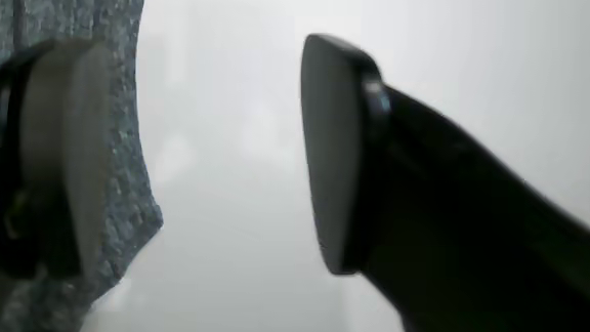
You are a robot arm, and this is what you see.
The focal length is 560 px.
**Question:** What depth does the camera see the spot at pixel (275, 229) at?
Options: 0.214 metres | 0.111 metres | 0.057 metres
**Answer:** 0.214 metres

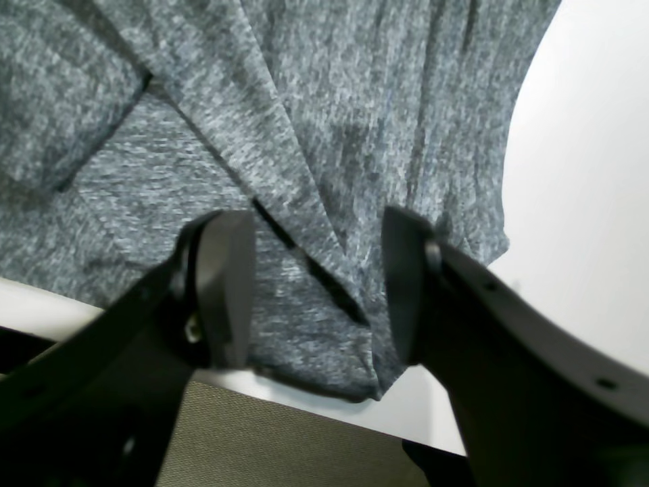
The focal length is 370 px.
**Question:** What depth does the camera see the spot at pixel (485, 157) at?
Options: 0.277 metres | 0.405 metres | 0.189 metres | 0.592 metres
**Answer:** 0.189 metres

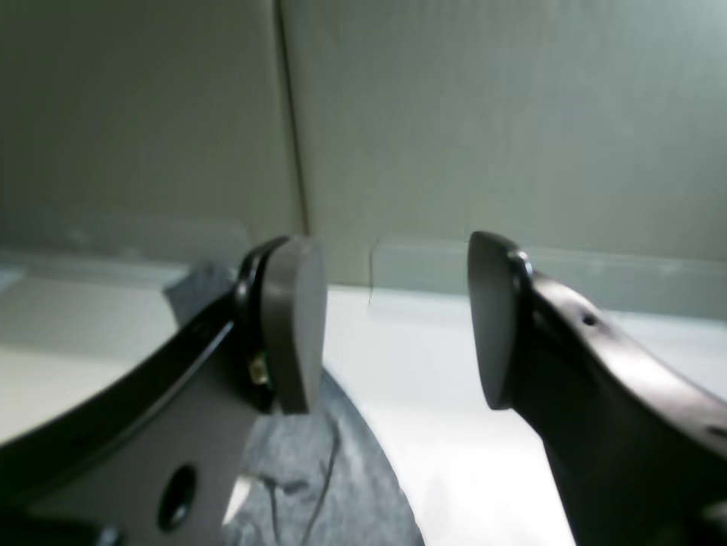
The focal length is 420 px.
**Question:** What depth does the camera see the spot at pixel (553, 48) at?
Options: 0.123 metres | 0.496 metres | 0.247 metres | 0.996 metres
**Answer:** 0.496 metres

